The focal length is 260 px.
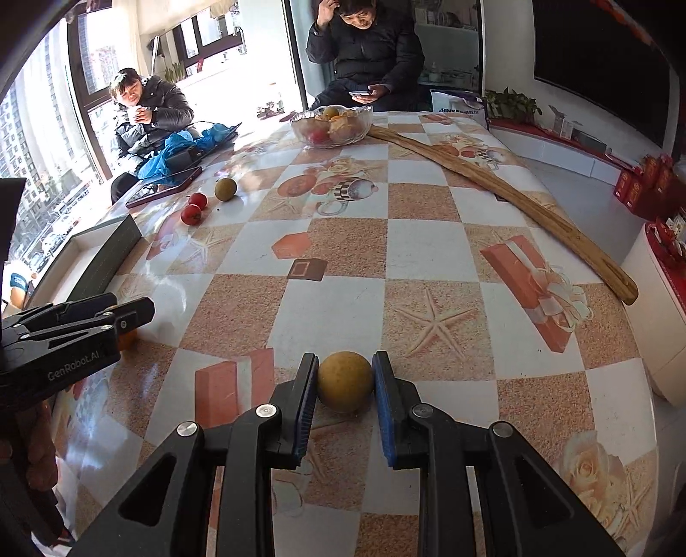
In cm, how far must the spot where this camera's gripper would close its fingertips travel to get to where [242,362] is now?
5.9

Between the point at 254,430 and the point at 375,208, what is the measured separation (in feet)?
0.648

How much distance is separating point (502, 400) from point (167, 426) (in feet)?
0.591

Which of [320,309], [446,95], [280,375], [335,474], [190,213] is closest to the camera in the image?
[335,474]

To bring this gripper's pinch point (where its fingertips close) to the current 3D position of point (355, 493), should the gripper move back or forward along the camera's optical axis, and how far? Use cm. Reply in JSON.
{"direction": "back", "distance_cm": 4.0}

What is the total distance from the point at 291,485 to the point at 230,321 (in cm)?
10.5

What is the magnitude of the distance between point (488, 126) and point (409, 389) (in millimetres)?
1922

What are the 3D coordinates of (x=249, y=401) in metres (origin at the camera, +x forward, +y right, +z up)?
(0.121, -0.050, -0.056)

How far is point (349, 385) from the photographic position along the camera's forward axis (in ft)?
0.337

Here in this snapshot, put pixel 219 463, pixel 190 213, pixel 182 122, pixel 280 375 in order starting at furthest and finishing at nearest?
pixel 182 122
pixel 190 213
pixel 280 375
pixel 219 463

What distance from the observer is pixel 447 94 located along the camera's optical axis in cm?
114.7

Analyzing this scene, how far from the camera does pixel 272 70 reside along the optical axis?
1.064m

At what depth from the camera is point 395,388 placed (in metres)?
0.091

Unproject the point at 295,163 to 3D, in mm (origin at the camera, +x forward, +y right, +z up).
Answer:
(312, -66, 168)

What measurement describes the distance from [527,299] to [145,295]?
0.293 m

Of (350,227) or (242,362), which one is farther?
(350,227)

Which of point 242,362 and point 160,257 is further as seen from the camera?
point 160,257

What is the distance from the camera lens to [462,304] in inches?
5.75

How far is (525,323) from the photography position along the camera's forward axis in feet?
0.431

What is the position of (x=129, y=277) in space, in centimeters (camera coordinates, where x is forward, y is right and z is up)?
(20.3, -22.1, 1.5)

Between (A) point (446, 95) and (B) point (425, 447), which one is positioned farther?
(A) point (446, 95)

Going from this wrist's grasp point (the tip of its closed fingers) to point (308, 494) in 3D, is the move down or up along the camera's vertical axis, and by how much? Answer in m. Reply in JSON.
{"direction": "down", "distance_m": 0.052}

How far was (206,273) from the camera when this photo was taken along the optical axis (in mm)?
189

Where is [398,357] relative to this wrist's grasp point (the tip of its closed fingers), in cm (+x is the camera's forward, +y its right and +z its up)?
(0.1, 2.6, 0.3)

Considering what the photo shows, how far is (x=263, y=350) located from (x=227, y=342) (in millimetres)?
26

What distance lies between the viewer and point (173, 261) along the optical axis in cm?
20.8

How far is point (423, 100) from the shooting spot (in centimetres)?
132.5
